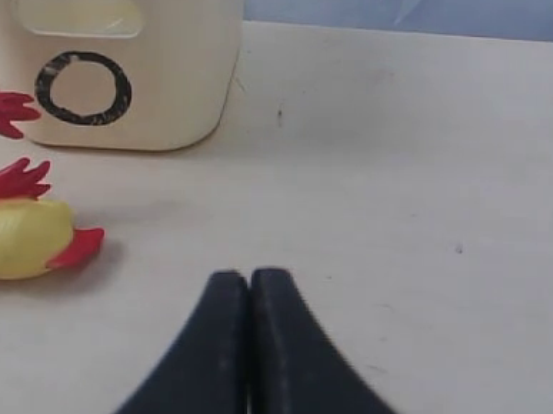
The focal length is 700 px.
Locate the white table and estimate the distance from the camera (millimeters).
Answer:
(509, 192), 463 millimeters

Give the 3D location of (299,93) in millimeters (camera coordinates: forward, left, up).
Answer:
(564, -19, 92)

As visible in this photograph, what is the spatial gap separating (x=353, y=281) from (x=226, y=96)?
0.728 ft

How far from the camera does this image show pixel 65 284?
386mm

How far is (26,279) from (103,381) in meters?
0.087

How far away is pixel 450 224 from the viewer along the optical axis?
0.435 metres

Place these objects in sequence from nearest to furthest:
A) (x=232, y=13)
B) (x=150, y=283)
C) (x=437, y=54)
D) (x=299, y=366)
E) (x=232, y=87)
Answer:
1. (x=299, y=366)
2. (x=150, y=283)
3. (x=232, y=13)
4. (x=232, y=87)
5. (x=437, y=54)

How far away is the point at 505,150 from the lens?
0.504 meters

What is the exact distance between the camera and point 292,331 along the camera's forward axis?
9.5 cm

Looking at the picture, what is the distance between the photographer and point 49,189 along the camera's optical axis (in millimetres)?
427

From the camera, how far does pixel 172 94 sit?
0.454 m

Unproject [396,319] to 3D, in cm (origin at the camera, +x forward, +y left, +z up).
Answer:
(37.3, -6.1, -5.7)

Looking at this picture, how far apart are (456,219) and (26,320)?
0.255 meters

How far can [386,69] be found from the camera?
60.2 cm

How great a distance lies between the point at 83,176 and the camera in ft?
1.527

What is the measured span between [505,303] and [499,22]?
1.535 ft

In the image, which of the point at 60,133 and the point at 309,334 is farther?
the point at 60,133

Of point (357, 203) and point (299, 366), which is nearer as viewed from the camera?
point (299, 366)
